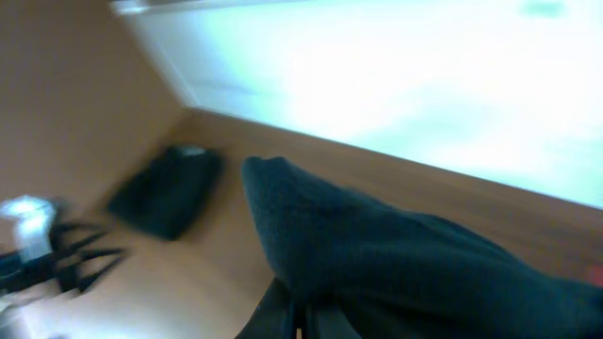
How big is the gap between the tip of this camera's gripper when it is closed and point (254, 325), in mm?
37

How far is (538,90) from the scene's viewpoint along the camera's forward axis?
0.422 metres

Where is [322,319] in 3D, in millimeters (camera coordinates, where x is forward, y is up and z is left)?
(61, -30, -5)

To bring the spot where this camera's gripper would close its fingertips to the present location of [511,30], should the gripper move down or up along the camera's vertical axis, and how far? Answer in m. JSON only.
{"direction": "up", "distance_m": 0.211}

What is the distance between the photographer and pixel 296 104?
766mm

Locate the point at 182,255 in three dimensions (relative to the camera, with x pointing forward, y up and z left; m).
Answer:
(0.715, -0.205, 0.273)

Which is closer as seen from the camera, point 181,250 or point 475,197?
point 475,197

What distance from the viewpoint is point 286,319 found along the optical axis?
0.202 feet

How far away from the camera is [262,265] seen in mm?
630

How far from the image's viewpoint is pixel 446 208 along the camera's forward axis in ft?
1.905

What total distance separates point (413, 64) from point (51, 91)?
93.2 centimetres

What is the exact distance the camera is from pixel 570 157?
1.529 feet

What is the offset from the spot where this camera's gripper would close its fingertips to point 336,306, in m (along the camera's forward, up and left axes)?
(-0.029, 0.005, -0.008)

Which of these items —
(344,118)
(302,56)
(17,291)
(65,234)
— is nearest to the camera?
(17,291)

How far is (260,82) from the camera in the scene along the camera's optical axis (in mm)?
782

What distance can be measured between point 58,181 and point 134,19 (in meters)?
0.541

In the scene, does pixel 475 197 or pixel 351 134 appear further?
pixel 351 134

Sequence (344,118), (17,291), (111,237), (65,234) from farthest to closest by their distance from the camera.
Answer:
(111,237) > (344,118) > (65,234) > (17,291)

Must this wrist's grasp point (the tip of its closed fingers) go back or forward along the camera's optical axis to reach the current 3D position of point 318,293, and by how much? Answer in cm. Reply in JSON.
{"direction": "back", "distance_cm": 2.3}

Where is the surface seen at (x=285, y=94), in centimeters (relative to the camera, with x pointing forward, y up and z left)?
(76.1, 18.4, 3.4)

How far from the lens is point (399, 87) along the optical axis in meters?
0.551

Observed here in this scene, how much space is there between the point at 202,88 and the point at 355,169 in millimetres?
592

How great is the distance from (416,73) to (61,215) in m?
0.636

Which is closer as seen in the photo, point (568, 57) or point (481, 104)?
point (568, 57)

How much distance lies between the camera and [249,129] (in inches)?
37.61

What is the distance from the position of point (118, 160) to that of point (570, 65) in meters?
1.129

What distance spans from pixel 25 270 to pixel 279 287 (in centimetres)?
51.5
